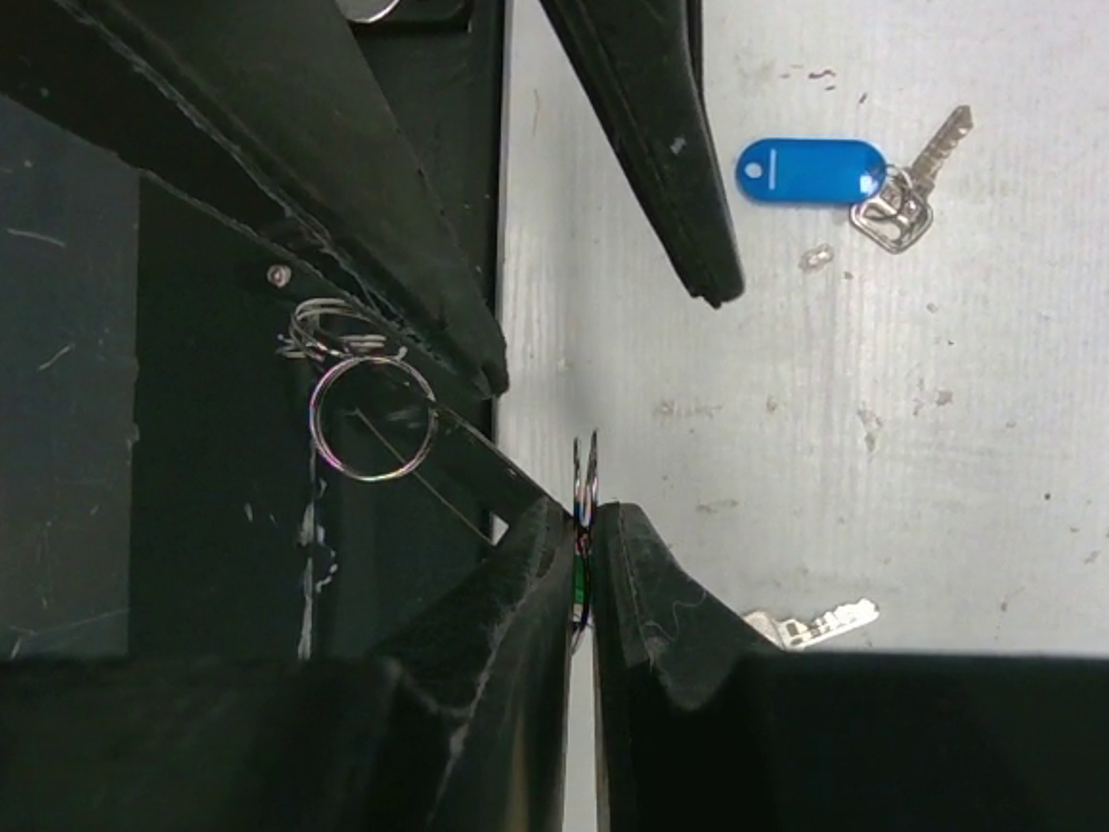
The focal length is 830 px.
How far away does the blue key sit from the point where this was shot? Use cm.
Answer: 27.8cm
How wide does the hand have to open to take the blue key? Use cm.
Answer: 2.1cm
Roughly how long would you say the blue key is? Use cm.
Answer: 4.9cm
